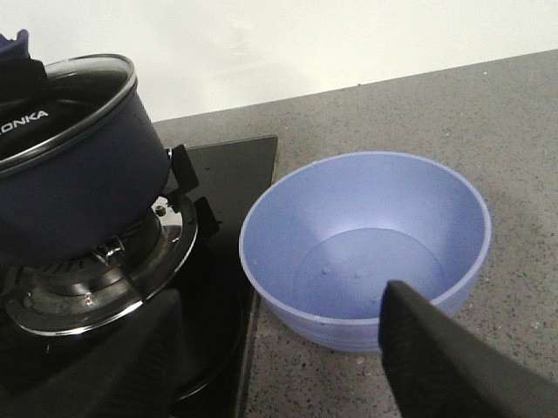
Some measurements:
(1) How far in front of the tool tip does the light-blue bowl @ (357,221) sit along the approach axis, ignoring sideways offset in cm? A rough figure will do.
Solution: The light-blue bowl: 21 centimeters.
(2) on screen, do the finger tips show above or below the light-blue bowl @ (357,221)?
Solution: The finger tips appear below the light-blue bowl @ (357,221) in the photo.
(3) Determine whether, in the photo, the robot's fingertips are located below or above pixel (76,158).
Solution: In the photo, the robot's fingertips are below pixel (76,158).
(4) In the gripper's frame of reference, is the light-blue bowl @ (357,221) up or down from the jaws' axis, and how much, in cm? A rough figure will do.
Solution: Move 6 centimeters down.
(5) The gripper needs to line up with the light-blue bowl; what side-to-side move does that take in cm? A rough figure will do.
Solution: It comes to 6 centimeters to the right.
